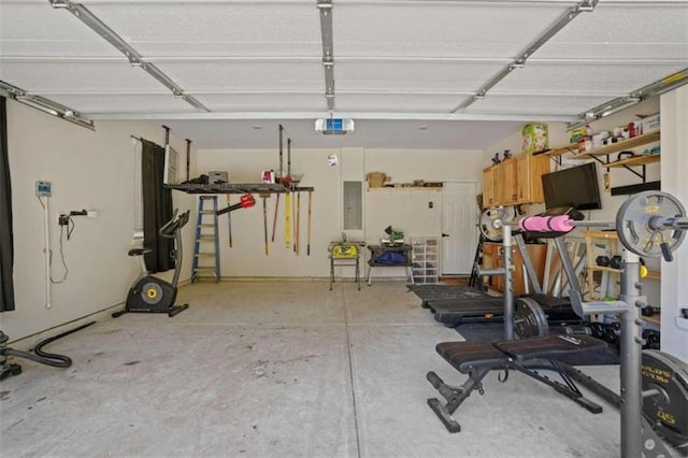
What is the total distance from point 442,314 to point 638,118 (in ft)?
9.88

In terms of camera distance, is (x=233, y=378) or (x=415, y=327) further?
(x=415, y=327)

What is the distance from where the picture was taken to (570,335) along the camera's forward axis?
2277 mm

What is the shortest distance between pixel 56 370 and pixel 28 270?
3.91ft

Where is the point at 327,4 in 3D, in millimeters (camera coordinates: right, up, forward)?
(-93, 1253, 1752)

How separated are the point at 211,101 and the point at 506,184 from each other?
480 centimetres

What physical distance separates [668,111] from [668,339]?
2001 mm

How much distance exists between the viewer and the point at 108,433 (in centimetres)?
187

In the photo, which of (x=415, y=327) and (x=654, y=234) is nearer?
(x=654, y=234)

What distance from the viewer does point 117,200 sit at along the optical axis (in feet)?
14.5

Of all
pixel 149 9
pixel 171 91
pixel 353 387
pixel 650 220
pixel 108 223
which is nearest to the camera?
pixel 650 220

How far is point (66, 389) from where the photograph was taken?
7.77 ft

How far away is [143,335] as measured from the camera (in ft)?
11.5

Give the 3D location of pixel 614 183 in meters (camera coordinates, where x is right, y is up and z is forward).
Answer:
(3.22, 0.54, 3.73)

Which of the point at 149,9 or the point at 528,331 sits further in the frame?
the point at 528,331

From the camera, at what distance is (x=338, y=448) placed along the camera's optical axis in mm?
1737

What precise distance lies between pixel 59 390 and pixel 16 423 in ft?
1.27

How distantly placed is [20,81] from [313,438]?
12.2ft

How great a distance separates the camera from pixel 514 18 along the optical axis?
6.18 feet

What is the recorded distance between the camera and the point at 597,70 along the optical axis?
2.49 m

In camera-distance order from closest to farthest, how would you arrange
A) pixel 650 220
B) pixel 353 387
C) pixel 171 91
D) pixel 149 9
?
pixel 650 220 < pixel 149 9 < pixel 353 387 < pixel 171 91

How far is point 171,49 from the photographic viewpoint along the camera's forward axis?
2223mm

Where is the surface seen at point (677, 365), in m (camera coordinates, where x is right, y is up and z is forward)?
(1.78, -0.72, 1.67)
